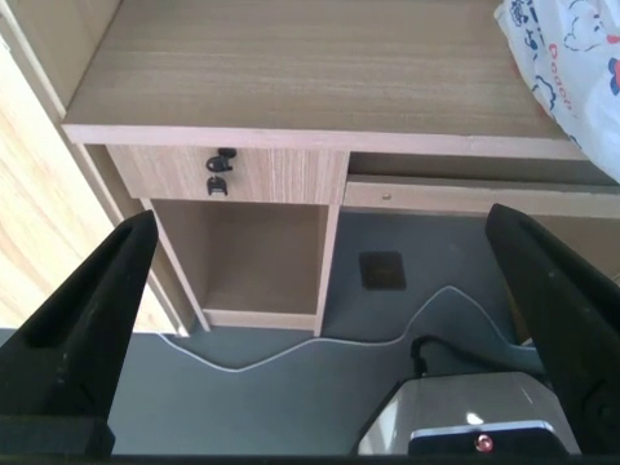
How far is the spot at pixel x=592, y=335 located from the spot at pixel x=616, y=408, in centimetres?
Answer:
about 1.4 centimetres
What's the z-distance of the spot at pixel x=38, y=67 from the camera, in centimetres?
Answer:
about 38.3 centimetres
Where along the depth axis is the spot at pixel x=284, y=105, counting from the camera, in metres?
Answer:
about 0.452 metres
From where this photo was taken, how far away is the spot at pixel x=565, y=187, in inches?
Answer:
about 21.3 inches
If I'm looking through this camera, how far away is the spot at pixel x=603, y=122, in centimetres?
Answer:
about 37.5 centimetres
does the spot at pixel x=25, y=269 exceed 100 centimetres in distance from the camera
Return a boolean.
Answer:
false
